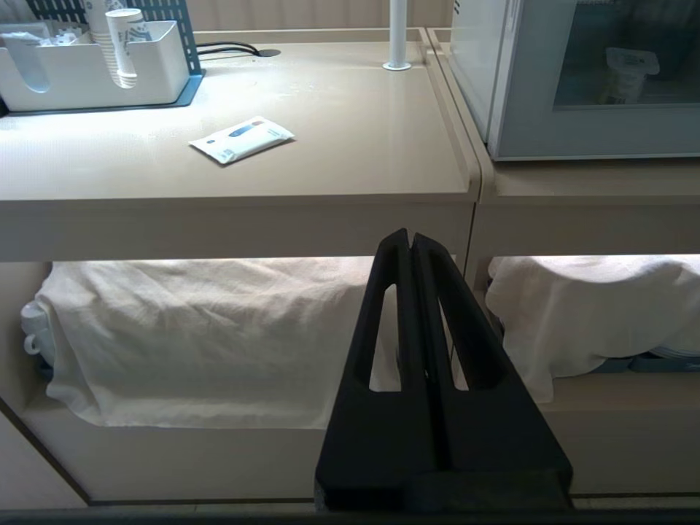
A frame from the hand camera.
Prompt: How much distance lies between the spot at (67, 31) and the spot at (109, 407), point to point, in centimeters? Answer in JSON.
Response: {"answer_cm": 67.8}

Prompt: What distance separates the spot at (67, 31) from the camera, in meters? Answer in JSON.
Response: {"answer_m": 0.799}

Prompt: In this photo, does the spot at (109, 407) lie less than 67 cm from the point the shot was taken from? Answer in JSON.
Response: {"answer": false}

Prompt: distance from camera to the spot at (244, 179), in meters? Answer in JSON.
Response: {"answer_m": 0.625}

